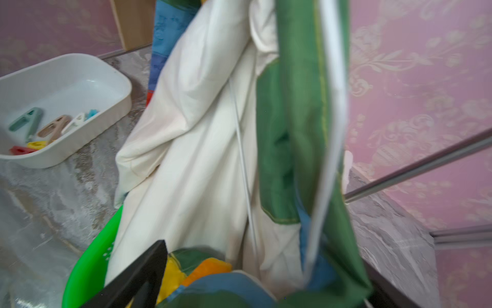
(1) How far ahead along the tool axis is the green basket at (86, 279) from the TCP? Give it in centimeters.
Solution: 5.8 cm.
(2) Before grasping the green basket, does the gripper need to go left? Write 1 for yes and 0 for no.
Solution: 1
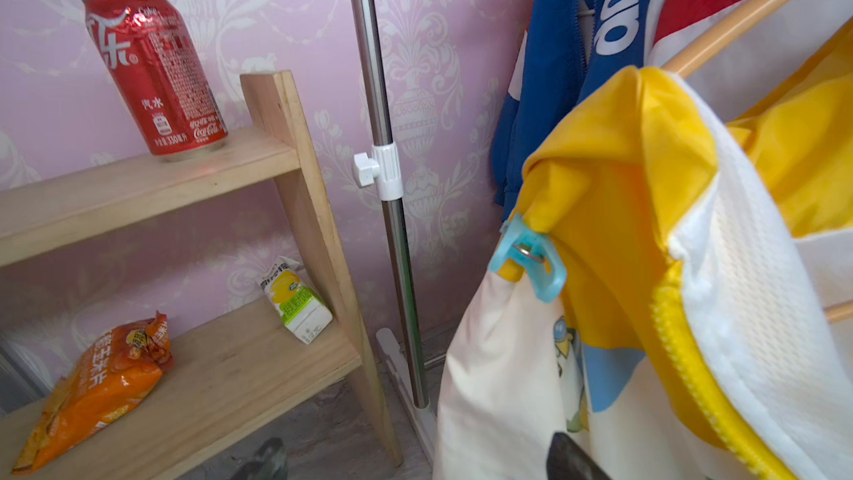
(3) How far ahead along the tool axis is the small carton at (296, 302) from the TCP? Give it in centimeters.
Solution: 26.8 cm.
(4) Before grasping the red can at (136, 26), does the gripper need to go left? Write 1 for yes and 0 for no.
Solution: 1
